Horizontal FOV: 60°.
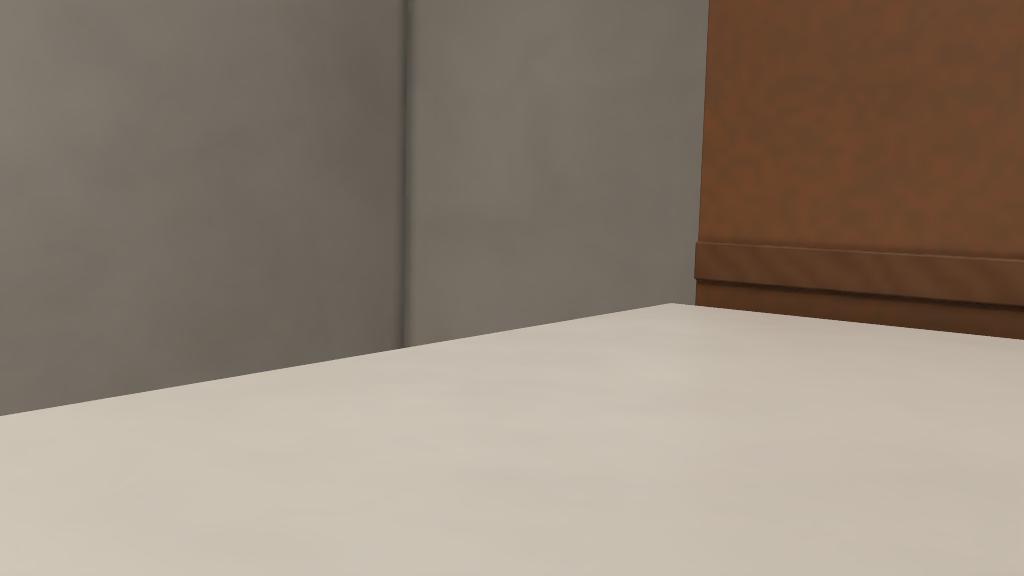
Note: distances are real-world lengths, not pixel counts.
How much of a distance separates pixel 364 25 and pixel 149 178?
2.240 ft

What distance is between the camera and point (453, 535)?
0.205 metres

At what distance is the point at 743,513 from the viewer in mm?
224

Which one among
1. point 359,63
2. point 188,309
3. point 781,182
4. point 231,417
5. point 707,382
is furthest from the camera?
point 359,63

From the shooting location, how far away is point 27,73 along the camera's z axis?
5.167 feet

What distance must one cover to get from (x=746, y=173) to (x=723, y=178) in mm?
19

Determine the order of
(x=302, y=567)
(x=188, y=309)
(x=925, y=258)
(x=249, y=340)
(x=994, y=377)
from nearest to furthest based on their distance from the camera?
(x=302, y=567), (x=994, y=377), (x=925, y=258), (x=188, y=309), (x=249, y=340)

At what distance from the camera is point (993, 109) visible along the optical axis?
56.3cm

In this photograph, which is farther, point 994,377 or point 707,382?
point 994,377

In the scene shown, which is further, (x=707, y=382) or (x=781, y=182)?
(x=781, y=182)

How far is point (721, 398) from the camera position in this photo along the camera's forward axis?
1.156ft

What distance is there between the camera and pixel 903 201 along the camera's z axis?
60.0 cm

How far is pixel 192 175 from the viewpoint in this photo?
1.843m

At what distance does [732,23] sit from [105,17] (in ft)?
4.603

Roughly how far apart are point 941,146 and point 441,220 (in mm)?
1736

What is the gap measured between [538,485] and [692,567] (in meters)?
0.060

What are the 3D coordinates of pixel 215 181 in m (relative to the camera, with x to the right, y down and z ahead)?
(-0.625, -0.224, 1.886)

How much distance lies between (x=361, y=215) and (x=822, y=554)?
207.7 cm

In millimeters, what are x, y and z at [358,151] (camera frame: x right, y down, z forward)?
(-375, -334, 2190)

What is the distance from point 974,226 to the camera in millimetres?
574

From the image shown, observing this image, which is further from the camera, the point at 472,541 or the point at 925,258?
the point at 925,258

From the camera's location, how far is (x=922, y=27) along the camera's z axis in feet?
1.920

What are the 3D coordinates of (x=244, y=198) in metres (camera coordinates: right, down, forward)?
(-0.581, -0.194, 1.946)
